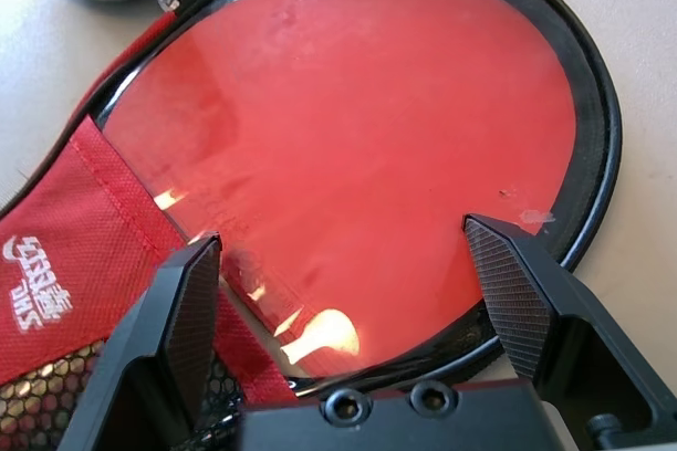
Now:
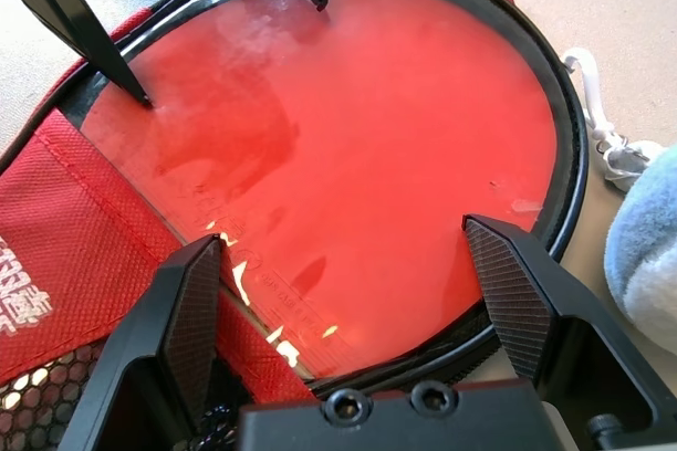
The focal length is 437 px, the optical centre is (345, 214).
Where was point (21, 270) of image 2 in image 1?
[49, 269]
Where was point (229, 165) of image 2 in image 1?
[233, 170]
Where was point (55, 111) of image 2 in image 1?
[87, 118]
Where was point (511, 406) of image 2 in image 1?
on the gripper
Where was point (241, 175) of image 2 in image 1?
[243, 179]
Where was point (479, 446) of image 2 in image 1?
on the gripper
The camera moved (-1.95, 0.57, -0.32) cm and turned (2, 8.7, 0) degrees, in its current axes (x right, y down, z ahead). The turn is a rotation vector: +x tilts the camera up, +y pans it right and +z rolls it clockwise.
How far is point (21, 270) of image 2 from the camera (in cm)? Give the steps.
Match in image 1: (49, 269)
Lens distortion: small
Corrected for the turn = (49, 269) rotated by (-2, -8.7, 0) degrees = (-62, 293)
Parallax in x = -62 - 21 = -83 px
Pixels from centre = -62 - 345 = -407 px
Depth = (focal length × move right - pixels from centre × move ahead) / parallax = (437 × (-1.95) - (-407) × (-0.32)) / (-83) = (-852.15 - 130.24) / (-83) = -982.39 / (-83) = 11.8 cm
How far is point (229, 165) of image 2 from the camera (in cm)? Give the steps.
Match in image 1: (233, 170)
Lens distortion: small
Corrected for the turn = (233, 170) rotated by (-2, -8.7, 0) degrees = (159, 183)
Parallax in x = 159 - 229 = -70 px
Pixels from centre = 159 - 345 = -186 px
Depth = (focal length × move right - pixels from centre × move ahead) / parallax = (437 × (-1.95) - (-186) × (-0.32)) / (-70) = (-852.15 - 59.52) / (-70) = -911.67 / (-70) = 13.0 cm
